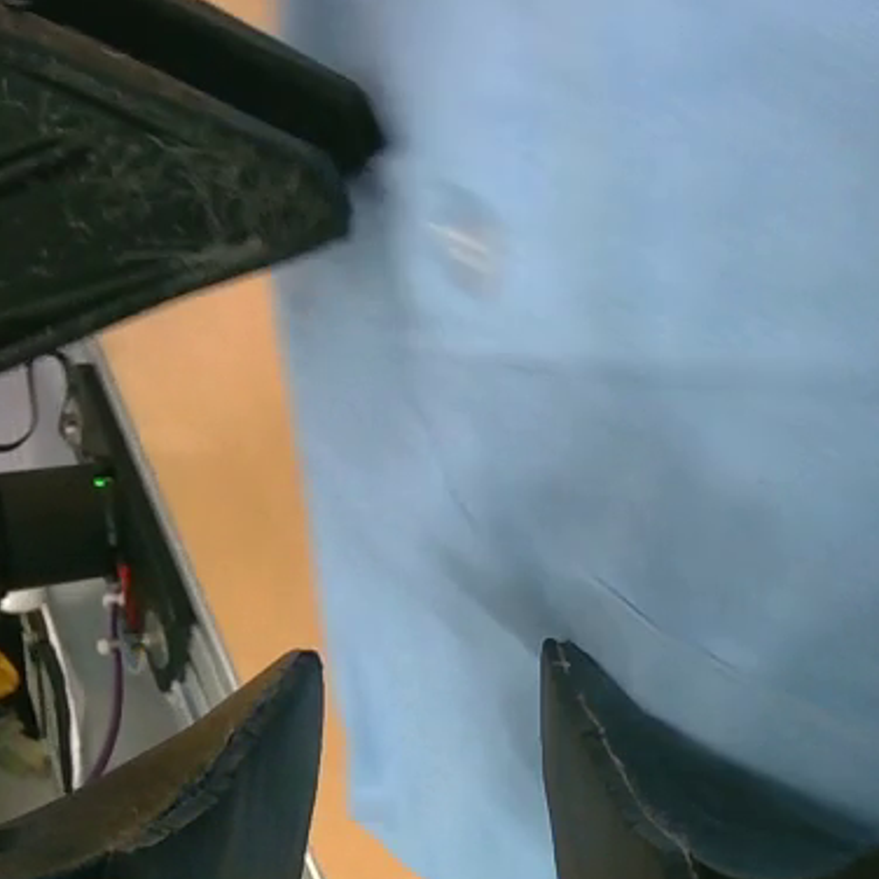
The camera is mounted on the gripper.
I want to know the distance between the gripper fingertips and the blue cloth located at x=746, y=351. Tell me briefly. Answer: Approximately 72 millimetres.
